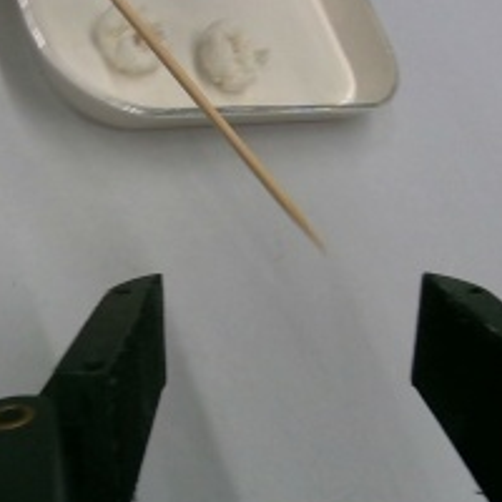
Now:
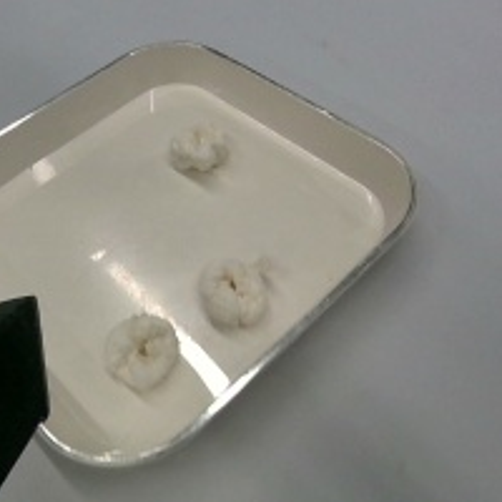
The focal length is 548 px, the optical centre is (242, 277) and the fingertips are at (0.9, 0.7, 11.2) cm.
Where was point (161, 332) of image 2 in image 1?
[161, 36]
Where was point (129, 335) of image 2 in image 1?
[131, 17]
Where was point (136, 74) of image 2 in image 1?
out of view
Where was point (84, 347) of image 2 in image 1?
out of view
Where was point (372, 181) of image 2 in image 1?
[360, 70]
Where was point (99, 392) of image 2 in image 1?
[70, 44]
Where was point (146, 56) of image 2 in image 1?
out of view
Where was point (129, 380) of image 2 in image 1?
[110, 51]
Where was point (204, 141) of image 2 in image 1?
out of view
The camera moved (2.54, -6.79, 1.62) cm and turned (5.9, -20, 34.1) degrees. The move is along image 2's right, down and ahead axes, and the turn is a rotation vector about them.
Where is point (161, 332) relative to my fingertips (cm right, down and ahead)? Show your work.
Match in image 1: (161, 36)
Lens distortion: small
Corrected for the turn = (161, 36) rotated by (-5.9, 20, -34.1) degrees = (244, 131)
Shift in y = 131 - 332 = -201 px
Pixels from centre = 131 - 277 = -146 px
Depth = (focal length * move down - pixels from centre * move ahead) / shift = (548 * (-6.79) - (-146) * 1.62) / (-201) = (-3720.92 - (-236.52)) / (-201) = -3484.4 / (-201) = 17.3 cm
Right of the camera = (x - centre x) * depth / focal length = (161 - 242) * 17.3 / 548 = -2.6 cm
Down from the camera = (y - centre y) * depth / focal length = (332 - 277) * 17.3 / 548 = 1.7 cm
From the fingertips = (right, down, depth) - fingertips = (-2.6, 1.7, 17.3) - (0.9, 0.7, 11.2) = (-3.5, 1.0, 6.1) cm
Between the fingers? no
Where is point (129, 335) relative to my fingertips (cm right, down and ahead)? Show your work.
Match in image 1: (131, 17)
Lens distortion: small
Corrected for the turn = (131, 17) rotated by (-5.9, 20, -34.1) degrees = (213, 135)
Shift in y = 135 - 335 = -200 px
Pixels from centre = 135 - 277 = -142 px
Depth = (focal length * move down - pixels from centre * move ahead) / shift = (548 * (-6.79) - (-142) * 1.62) / (-200) = (-3720.92 - (-230.04)) / (-200) = -3490.88 / (-200) = 17.5 cm
Right of the camera = (x - centre x) * depth / focal length = (129 - 242) * 17.5 / 548 = -3.6 cm
Down from the camera = (y - centre y) * depth / focal length = (335 - 277) * 17.5 / 548 = 1.9 cm
From the fingertips = (right, down, depth) - fingertips = (-3.6, 1.9, 17.5) - (0.9, 0.7, 11.2) = (-4.5, 1.2, 6.3) cm
Between the fingers? no
